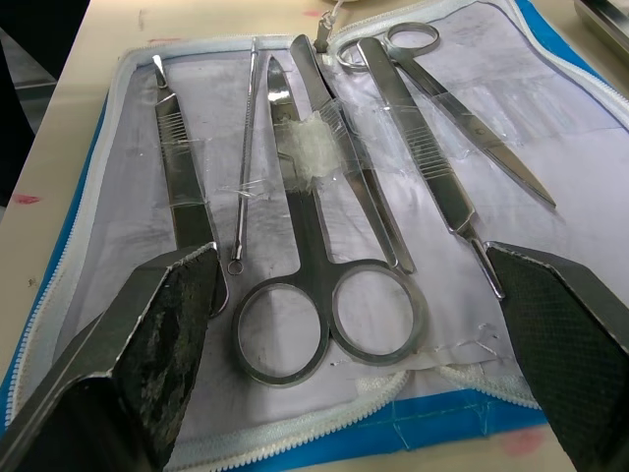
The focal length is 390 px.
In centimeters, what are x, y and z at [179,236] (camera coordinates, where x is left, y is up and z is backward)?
(3.7, -0.1, -10.7)

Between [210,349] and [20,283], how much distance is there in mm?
57

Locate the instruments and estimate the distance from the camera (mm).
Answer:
(320, 246), 106 mm

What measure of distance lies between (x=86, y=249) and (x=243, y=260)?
0.135ft

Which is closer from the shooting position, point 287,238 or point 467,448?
point 467,448

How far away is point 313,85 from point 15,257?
11.0cm

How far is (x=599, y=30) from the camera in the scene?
0.163 m

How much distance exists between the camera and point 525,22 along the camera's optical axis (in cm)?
16.8

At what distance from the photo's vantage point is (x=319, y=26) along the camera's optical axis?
0.167 m

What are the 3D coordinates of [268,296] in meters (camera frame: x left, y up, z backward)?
(0.011, -0.016, -0.098)

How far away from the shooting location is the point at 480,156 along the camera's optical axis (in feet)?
0.399

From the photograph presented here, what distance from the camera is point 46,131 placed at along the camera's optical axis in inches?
5.51

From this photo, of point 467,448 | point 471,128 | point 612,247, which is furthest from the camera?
point 471,128

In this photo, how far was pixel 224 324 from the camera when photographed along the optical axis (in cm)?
9.5

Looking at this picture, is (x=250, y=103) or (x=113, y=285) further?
(x=250, y=103)

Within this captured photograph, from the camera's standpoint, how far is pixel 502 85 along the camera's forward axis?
0.470 ft

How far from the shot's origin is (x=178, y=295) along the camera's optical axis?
0.244ft

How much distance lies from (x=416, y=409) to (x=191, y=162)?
0.097 m
